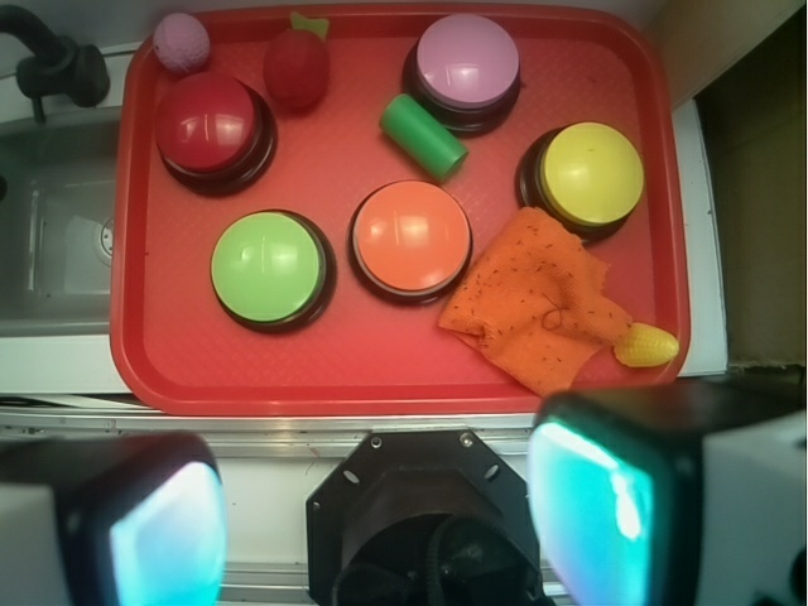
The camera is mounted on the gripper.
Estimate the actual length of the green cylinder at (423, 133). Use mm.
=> Approx. 65 mm
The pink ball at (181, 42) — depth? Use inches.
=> Approx. 11.2 in
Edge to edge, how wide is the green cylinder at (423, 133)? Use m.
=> Approx. 0.030 m
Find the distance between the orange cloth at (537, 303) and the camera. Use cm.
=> Approx. 28.3 cm
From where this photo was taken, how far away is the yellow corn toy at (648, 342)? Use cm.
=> Approx. 27.8 cm
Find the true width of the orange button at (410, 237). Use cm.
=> Approx. 8.0 cm
